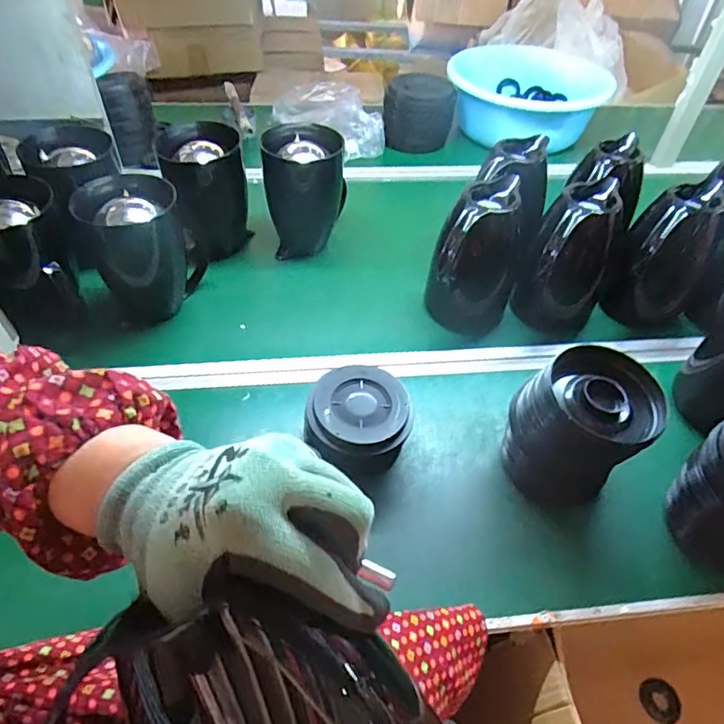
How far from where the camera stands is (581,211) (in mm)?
689

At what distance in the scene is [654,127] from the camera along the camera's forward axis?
1449 mm

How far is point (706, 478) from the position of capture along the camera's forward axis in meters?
0.579

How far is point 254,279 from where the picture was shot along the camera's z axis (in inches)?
34.41

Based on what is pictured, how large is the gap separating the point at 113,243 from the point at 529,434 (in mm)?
587

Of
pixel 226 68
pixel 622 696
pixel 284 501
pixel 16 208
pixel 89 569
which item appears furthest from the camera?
pixel 226 68

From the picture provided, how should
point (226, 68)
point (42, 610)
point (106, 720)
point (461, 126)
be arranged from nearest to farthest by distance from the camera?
point (106, 720) → point (42, 610) → point (461, 126) → point (226, 68)

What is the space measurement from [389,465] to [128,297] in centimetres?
47.1

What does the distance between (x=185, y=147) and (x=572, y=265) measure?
2.012 feet

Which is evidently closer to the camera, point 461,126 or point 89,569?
point 89,569

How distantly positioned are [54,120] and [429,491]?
0.917 metres

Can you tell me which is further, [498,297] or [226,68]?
[226,68]

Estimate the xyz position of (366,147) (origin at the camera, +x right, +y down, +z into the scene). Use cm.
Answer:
(1.1, -47.9, 116.9)

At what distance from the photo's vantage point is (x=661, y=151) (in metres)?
1.184

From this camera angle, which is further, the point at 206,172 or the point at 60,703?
the point at 206,172

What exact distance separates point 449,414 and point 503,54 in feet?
3.380

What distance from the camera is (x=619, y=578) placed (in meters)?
0.606

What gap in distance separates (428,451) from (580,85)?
1.162 meters

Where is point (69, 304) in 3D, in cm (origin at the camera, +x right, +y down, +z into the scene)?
(-43.7, -8.6, 78.0)

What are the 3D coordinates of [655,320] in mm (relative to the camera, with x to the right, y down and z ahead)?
(480, -67, 855)

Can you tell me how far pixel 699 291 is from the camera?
0.816 m

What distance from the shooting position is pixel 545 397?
0.583 m

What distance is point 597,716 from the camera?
765 mm
